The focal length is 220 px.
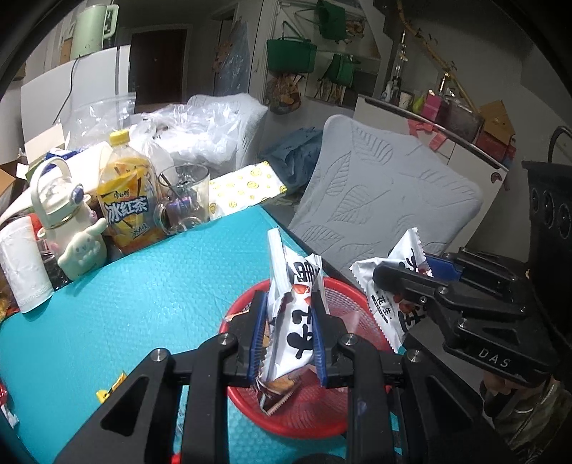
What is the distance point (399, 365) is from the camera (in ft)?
0.21

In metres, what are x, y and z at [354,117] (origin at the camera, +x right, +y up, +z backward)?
(0.517, 0.929, -1.395)

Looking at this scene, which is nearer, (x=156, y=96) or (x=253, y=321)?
(x=253, y=321)

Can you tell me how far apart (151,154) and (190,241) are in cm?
17.3

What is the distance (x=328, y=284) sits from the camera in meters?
0.25

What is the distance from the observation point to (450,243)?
0.40m

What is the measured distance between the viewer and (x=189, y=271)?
0.931ft

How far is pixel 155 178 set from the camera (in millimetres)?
266

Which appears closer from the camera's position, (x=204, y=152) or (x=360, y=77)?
(x=204, y=152)

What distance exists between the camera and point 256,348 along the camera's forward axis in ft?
0.26

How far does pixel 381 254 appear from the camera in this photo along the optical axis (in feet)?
1.65

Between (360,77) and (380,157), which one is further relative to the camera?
(360,77)

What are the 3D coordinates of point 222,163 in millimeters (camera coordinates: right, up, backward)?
(-158, 199, -515)

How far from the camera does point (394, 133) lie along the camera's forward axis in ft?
1.58

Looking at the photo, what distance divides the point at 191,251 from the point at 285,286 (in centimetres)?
24.8

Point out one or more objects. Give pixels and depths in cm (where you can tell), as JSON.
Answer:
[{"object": "grey cushioned chair", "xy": [386, 196], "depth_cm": 48.7}, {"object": "cream character bottle", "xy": [68, 228]}, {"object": "glass mug", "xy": [182, 200]}, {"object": "tissue roll", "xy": [23, 264]}, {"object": "yellow iced-tea bottle", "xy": [127, 200], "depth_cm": 24.4}, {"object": "teal mat", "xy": [125, 303], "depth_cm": 22.4}]

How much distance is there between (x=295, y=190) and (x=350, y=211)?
1.10m

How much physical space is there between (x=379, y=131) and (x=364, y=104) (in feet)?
3.65
